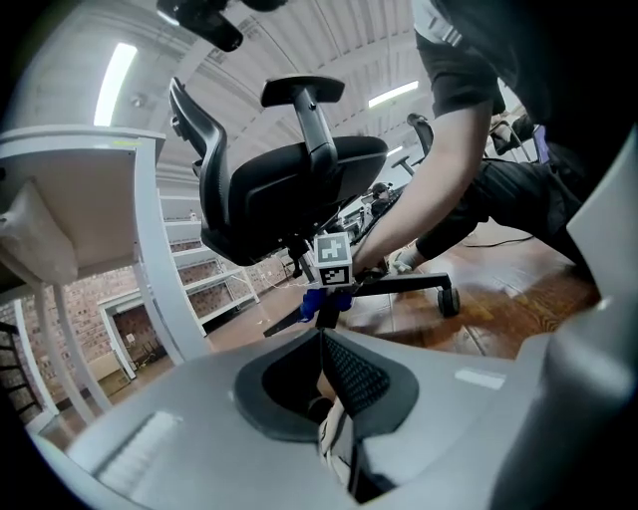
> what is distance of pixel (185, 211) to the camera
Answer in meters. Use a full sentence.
Pixel (185, 211) lies at roughly 1.92 metres from the camera.
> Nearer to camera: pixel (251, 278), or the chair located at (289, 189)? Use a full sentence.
Checking pixel (251, 278) against the chair located at (289, 189), the one with less depth is the chair located at (289, 189).
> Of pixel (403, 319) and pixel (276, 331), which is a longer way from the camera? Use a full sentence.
As for pixel (403, 319) and pixel (276, 331), the farther away is pixel (276, 331).
